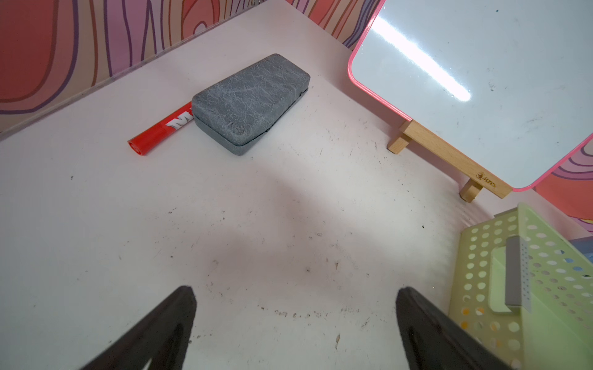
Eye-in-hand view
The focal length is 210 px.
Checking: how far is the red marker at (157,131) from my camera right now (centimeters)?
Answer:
20.2
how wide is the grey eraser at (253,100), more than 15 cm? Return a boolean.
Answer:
False
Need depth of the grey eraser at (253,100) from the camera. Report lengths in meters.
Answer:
0.238
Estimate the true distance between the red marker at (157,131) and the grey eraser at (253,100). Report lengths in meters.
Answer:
0.102
